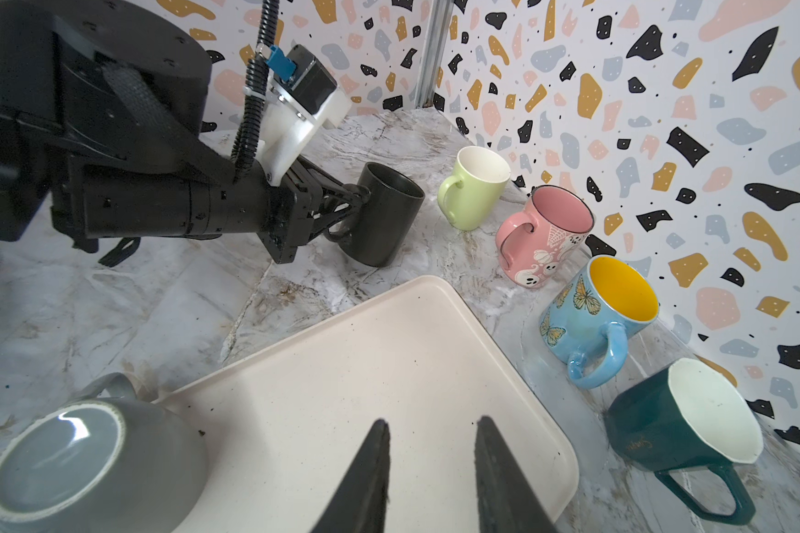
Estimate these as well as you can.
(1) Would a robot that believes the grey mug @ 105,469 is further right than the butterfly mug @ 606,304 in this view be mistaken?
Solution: yes
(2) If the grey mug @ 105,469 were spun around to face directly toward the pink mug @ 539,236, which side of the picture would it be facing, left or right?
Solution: right
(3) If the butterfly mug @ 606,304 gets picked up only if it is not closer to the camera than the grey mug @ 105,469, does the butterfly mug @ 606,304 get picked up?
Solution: yes
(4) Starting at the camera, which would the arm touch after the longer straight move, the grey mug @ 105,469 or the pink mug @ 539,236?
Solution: the pink mug
